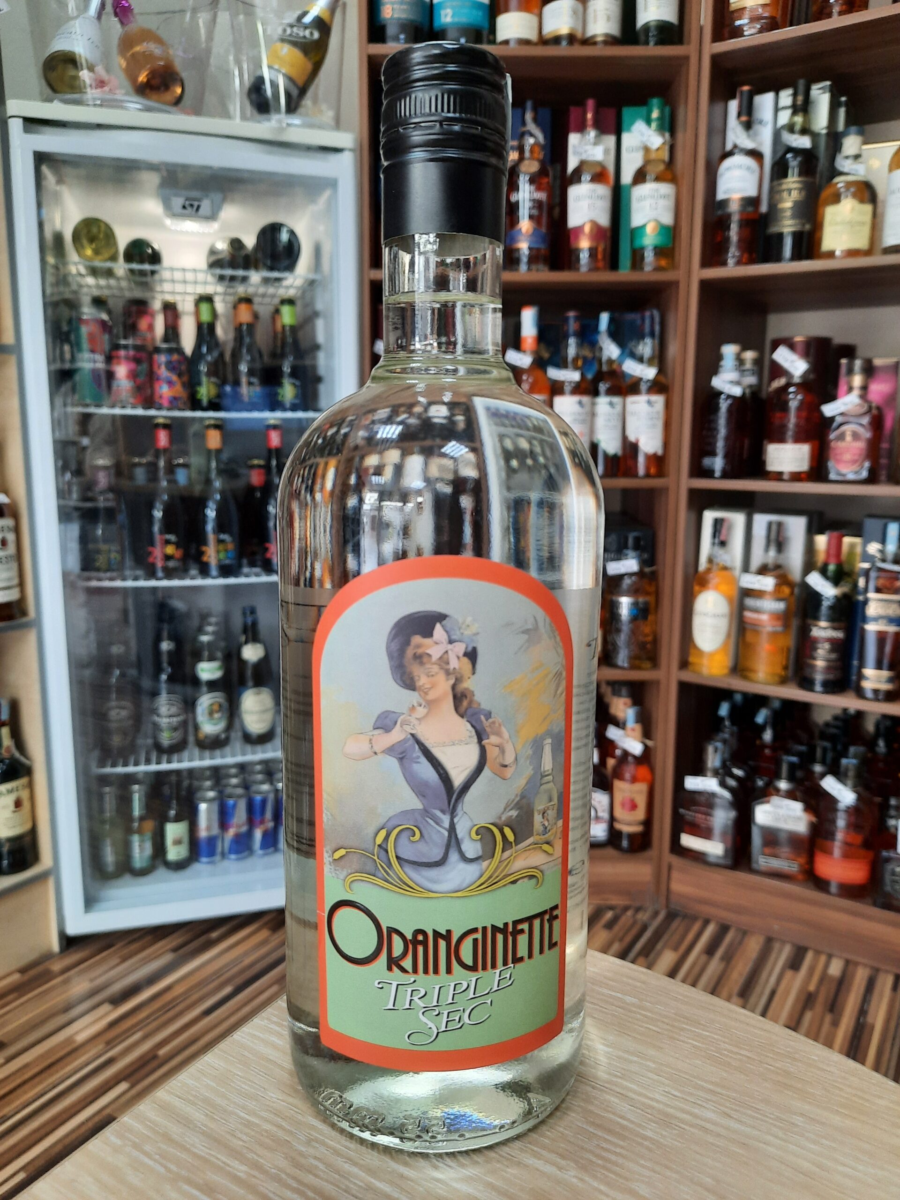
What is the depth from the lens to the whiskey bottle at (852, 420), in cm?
148.6
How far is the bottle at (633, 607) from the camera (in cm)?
167.5
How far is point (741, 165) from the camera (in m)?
1.48
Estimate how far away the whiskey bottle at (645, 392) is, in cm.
162.6
